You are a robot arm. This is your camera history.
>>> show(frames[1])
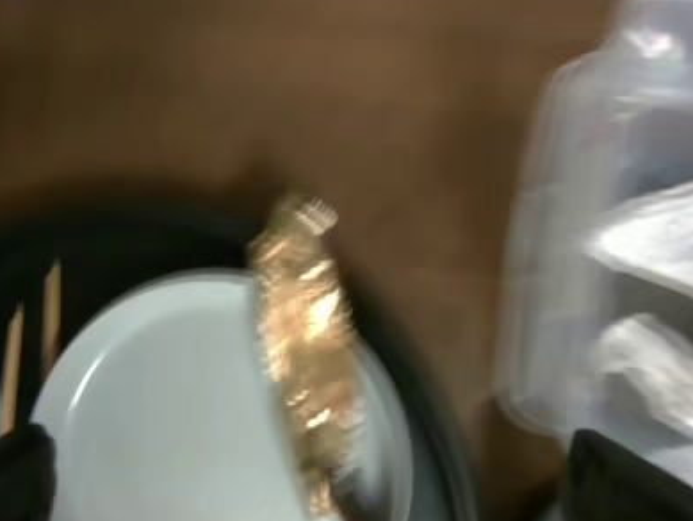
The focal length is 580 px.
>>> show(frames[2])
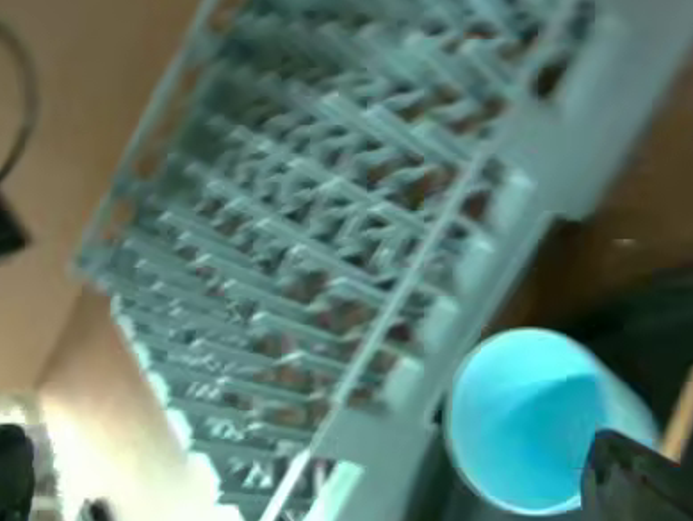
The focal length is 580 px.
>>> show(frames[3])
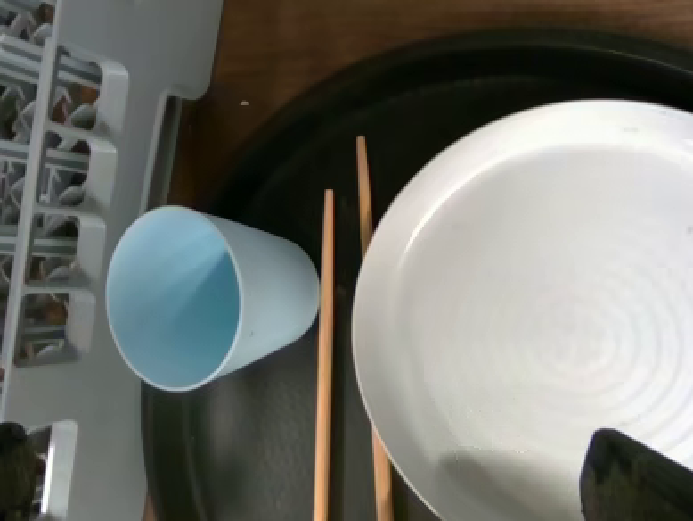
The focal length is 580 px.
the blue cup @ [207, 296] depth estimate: 288 mm.
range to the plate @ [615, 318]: 242 mm.
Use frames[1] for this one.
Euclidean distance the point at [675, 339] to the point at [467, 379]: 98 mm.
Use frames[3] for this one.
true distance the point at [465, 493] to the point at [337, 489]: 69 mm.
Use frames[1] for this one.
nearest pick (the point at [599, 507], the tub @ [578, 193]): The point at [599, 507].
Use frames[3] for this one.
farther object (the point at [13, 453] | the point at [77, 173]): The point at [77, 173].
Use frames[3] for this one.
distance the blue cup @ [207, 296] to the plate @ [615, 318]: 184 mm.
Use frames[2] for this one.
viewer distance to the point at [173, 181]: 680 mm.
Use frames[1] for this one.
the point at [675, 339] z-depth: 285 mm.
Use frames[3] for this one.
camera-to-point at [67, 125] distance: 273 mm.
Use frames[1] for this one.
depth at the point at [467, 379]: 301 mm.
